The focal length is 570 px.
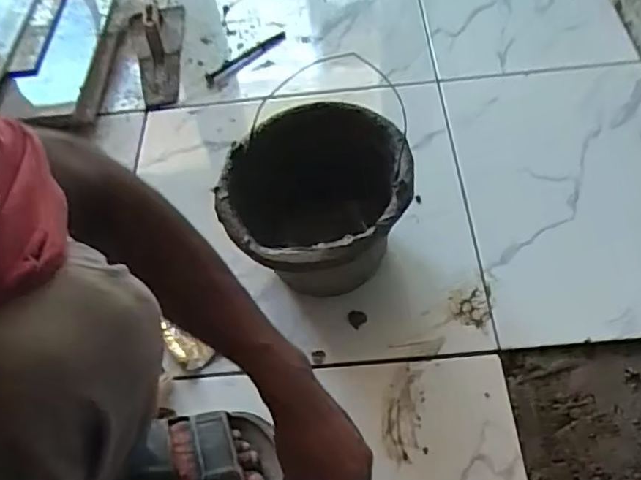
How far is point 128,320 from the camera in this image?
29.3cm

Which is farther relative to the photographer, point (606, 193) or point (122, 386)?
point (606, 193)

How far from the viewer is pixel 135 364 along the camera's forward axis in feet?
0.949

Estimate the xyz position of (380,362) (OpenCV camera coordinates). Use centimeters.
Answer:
(7.4, 15.0, 69.3)

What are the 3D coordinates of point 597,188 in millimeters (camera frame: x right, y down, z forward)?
(402, -74, 819)

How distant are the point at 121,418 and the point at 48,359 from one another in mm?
63

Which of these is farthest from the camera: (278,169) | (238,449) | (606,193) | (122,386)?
(606,193)

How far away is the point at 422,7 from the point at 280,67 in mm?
283

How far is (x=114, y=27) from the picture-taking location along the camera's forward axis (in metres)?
1.135

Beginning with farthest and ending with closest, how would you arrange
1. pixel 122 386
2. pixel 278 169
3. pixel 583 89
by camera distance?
pixel 583 89, pixel 278 169, pixel 122 386

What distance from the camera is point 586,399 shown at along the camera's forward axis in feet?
2.116

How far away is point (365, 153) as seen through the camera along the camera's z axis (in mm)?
713

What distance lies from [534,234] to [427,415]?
0.299 metres

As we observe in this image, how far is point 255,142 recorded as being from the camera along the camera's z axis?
71.6 cm

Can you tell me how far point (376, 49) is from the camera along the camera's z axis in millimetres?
1190

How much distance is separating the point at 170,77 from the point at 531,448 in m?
0.832

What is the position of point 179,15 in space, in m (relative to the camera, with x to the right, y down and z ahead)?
(-0.280, -0.447, 1.174)

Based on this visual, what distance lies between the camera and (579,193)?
813 mm

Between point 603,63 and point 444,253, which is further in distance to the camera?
point 603,63

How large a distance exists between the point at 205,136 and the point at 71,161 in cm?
60.1

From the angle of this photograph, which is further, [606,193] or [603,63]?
[603,63]

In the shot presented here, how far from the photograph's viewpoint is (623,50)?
0.990m

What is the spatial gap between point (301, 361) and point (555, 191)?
0.527 meters
